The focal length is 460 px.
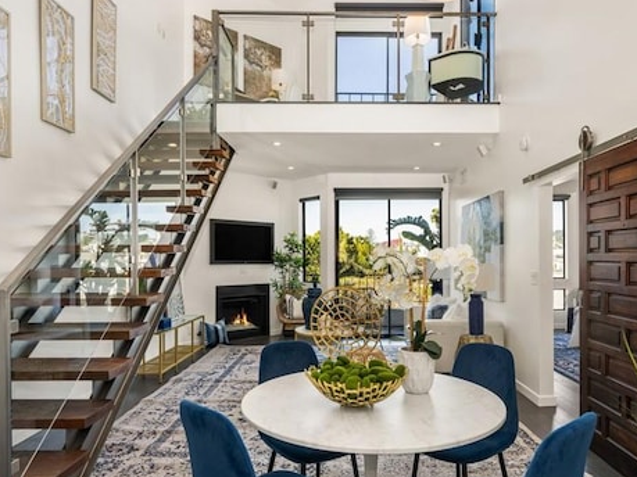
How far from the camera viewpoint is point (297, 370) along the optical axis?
100 inches

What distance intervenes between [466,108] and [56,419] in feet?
15.4

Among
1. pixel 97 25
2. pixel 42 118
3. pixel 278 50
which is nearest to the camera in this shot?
pixel 42 118

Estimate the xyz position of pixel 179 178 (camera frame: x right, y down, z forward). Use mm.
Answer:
(-1342, -584, 4710)

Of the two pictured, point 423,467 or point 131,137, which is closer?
point 423,467

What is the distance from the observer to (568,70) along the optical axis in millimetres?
3463

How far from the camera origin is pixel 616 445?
2.65 m

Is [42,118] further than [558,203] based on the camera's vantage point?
No

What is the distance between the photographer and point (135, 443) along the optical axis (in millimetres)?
3390

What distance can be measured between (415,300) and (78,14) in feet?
14.2

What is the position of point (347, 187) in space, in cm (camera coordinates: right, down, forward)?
(54, -89, 821)

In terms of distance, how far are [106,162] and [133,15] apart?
1.91 meters

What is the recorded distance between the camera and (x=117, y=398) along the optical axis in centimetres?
287

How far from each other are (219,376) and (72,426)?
2.99 meters

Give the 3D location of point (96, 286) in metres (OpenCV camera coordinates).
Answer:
(-1.40, 0.31, 3.07)

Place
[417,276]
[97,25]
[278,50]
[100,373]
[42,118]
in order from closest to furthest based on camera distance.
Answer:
[417,276] → [100,373] → [42,118] → [97,25] → [278,50]

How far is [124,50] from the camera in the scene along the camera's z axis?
5381 millimetres

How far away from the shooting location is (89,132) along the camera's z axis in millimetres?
4686

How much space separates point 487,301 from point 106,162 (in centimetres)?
458

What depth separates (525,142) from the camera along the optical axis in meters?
4.31

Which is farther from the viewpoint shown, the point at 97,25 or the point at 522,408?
the point at 97,25

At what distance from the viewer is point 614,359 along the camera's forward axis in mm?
2730

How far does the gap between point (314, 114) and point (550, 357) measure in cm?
359
